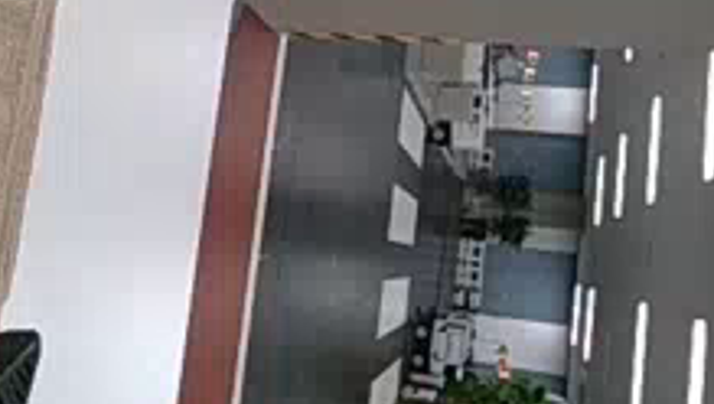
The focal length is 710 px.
**How far away from the viewer does the surface at (246, 180) sit, in metres? Reply in plain English.**
From the lens, the surface at (246, 180) is about 3.08 meters away.

**Which is at a greater distance from the camera, the surface at (673, 86) or the surface at (148, 314)? Reply in plain English.**
Of the surface at (673, 86) and the surface at (148, 314), the one with the larger depth is the surface at (673, 86).

**For the log: distance between the surface at (148, 314) and the surface at (568, 8), in metres? Reply in plain English.**
Straight-line distance, the surface at (148, 314) to the surface at (568, 8): 2.24 meters.

**How far away does the surface at (568, 8) sit from the point where this was shot, in metres? Reply in plain English.**
From the viewpoint of this photo, the surface at (568, 8) is 2.44 meters away.

**How far away does the surface at (379, 382) sit from the point where this was shot, in metres? Reply in plain English.**
In camera coordinates, the surface at (379, 382) has a depth of 7.17 meters.

**So is the surface at (673, 206) further from the camera than 10 meters, would you say?**
no

